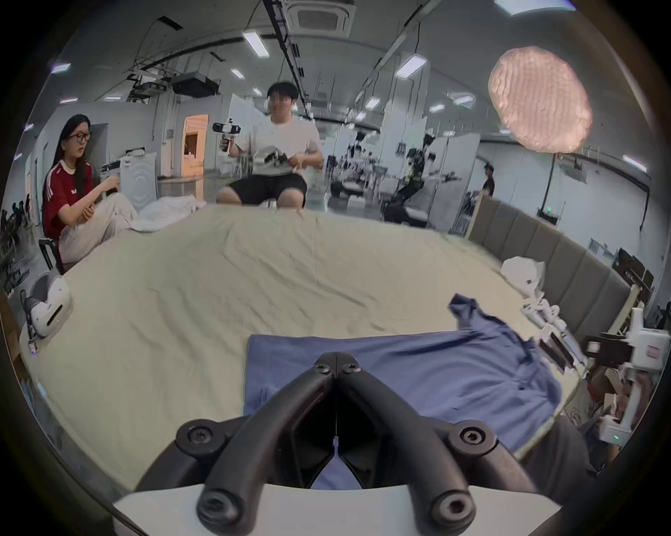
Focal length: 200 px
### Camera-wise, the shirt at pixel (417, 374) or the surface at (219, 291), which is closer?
The shirt at pixel (417, 374)

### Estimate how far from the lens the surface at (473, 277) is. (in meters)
0.681 metres

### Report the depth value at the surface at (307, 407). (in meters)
0.067 metres

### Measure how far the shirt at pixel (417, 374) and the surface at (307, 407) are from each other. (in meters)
0.298 metres

